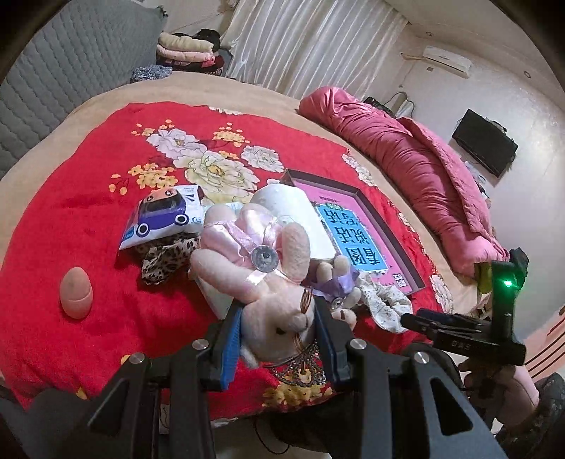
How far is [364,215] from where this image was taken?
0.50 meters

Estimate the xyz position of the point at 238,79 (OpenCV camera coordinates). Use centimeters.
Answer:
(-52.5, -208.5, 207.9)

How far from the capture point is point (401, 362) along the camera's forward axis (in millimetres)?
66

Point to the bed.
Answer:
[70, 211]

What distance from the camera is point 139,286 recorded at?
0.620ft

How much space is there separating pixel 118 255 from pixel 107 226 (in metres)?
0.06

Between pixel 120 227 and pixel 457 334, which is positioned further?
pixel 120 227

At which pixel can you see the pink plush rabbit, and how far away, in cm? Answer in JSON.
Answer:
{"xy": [272, 282], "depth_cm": 11.2}

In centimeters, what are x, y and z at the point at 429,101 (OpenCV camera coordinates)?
(205.4, -201.3, 194.0)

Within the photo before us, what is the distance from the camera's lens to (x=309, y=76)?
2.21 metres

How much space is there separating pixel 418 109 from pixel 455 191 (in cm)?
265.4

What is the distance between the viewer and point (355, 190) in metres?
0.52

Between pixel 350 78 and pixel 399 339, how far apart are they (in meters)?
3.39

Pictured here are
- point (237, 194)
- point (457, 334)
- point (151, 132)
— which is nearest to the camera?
point (457, 334)

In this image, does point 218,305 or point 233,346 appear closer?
point 233,346

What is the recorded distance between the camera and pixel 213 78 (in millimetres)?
1150

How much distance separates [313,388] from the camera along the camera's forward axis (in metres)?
0.22

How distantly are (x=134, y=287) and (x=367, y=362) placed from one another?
22.0 centimetres

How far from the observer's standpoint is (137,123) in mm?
397
